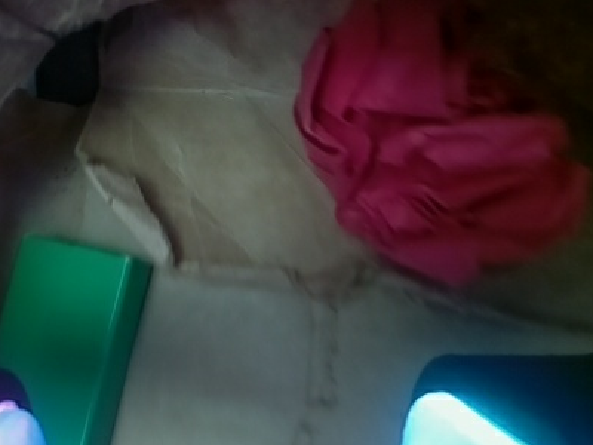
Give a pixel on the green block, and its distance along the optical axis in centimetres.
(73, 358), 10.3 centimeters

